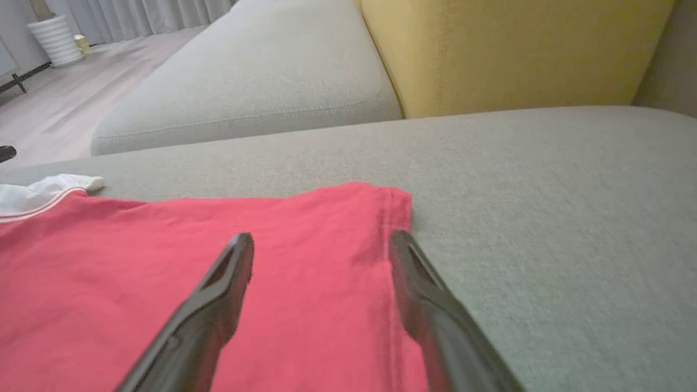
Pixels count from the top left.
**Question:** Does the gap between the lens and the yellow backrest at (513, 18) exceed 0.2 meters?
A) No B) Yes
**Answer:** B

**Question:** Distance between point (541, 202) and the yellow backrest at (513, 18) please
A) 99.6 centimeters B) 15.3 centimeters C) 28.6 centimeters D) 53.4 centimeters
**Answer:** C

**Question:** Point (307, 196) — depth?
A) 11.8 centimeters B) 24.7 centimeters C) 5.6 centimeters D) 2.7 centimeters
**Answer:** B

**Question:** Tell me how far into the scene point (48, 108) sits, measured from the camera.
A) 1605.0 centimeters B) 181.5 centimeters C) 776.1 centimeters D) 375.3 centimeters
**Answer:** B

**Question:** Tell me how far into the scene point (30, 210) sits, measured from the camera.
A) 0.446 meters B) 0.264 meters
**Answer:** B

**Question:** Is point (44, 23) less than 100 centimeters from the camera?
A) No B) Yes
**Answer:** A

